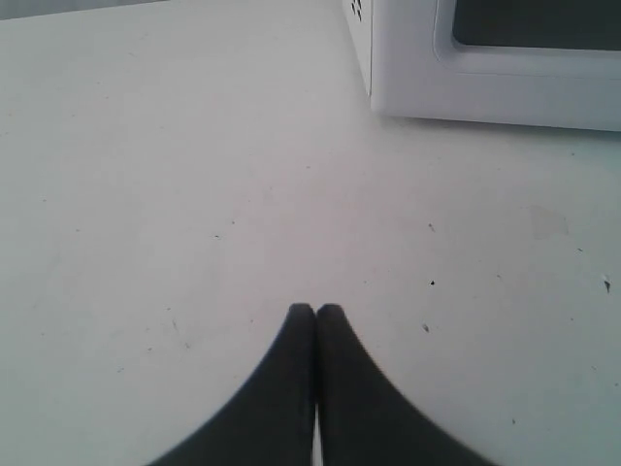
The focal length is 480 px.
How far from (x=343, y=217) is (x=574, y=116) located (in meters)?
0.206

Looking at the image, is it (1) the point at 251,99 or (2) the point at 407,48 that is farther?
(1) the point at 251,99

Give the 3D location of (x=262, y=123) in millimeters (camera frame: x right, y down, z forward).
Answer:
(-43, -81, 443)

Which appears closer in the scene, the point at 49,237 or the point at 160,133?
the point at 49,237

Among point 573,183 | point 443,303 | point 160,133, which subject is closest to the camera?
point 443,303

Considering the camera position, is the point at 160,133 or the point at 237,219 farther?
the point at 160,133

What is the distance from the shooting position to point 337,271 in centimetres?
30.7

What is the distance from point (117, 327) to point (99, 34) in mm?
461

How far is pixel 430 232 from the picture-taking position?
32.8cm

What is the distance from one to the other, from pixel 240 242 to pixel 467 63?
0.741ft

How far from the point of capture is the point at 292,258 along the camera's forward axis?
31.9cm

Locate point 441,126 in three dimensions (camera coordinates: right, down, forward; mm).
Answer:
(116, -74, 420)

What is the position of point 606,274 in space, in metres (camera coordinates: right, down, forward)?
(0.180, 0.038, 0.292)

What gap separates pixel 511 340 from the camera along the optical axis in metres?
0.261

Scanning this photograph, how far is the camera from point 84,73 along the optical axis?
0.538 meters

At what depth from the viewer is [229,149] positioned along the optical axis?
16.36 inches

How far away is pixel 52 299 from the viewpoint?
30.3 cm

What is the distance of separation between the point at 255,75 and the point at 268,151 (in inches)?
5.54

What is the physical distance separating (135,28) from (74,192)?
0.319m

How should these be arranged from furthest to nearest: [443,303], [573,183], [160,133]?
[160,133] → [573,183] → [443,303]

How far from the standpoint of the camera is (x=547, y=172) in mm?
369

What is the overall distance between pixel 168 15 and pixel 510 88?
1.531ft

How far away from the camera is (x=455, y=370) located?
24.9 centimetres
